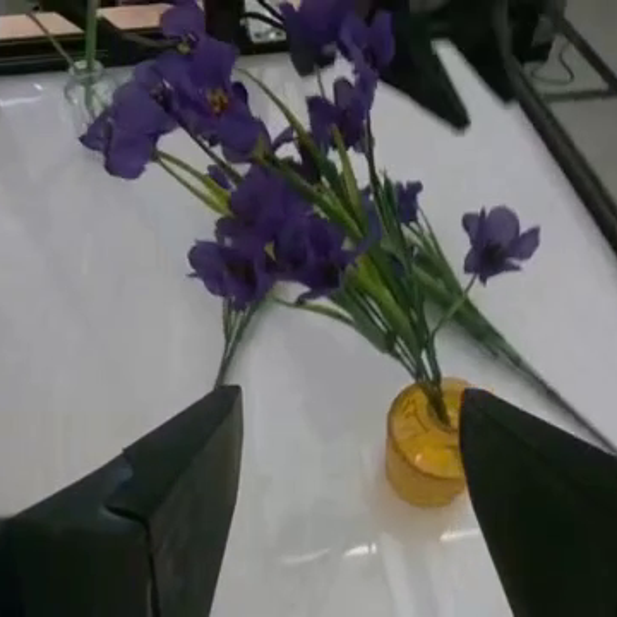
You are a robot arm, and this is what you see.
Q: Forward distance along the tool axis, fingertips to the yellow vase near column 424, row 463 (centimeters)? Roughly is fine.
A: 19 cm
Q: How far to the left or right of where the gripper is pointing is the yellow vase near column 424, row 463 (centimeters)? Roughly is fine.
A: 6 cm to the right
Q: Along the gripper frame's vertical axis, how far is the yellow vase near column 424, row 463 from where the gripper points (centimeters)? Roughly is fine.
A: 15 cm down
